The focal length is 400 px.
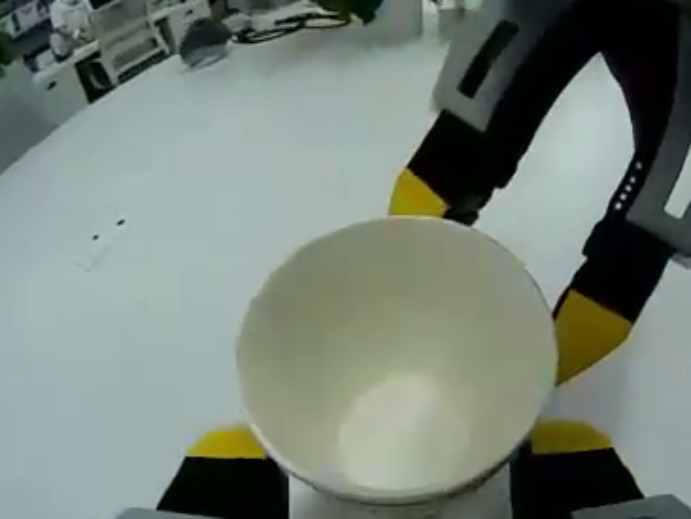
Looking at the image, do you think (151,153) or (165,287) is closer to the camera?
(165,287)

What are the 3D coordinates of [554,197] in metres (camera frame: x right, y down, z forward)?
(0.170, -0.050, 0.292)

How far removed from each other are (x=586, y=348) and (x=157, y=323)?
270 millimetres

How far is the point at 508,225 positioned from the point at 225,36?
2.554 ft

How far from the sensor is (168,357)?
0.247 metres

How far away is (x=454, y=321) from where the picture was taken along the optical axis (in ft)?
0.329

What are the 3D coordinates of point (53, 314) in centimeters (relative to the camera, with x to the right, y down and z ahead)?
(-27.1, 5.4, 29.3)

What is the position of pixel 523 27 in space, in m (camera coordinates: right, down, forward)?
(0.049, -0.066, 0.091)

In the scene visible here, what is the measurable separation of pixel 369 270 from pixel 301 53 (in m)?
0.677

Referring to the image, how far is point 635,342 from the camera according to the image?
191 millimetres

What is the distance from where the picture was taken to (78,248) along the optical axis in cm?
35.6

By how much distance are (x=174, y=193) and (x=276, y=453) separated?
37.2cm

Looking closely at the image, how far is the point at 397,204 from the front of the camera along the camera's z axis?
0.434ft

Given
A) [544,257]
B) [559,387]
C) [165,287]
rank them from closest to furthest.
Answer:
[559,387] < [544,257] < [165,287]

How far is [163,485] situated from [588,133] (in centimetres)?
47.7

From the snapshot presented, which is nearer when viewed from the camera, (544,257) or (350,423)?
(350,423)

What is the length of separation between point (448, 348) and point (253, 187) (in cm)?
30.4

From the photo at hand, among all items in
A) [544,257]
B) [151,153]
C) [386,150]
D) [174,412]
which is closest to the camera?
[174,412]

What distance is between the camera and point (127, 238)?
350mm

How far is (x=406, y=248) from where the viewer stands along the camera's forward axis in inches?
4.26

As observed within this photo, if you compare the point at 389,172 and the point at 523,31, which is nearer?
the point at 523,31

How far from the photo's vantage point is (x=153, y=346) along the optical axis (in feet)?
0.836

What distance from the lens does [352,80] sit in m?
0.527
